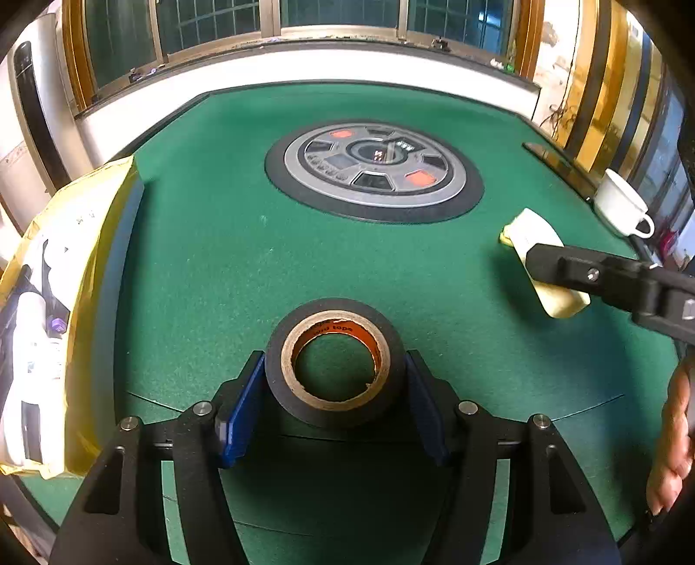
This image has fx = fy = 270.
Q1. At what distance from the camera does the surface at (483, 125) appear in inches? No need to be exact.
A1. About 14 inches.

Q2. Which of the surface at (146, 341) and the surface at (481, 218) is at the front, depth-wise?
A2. The surface at (146, 341).

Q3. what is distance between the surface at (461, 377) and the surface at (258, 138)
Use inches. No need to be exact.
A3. About 13 inches.

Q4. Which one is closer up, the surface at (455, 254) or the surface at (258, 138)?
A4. The surface at (455, 254).

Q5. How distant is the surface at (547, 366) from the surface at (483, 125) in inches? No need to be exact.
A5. About 17 inches.

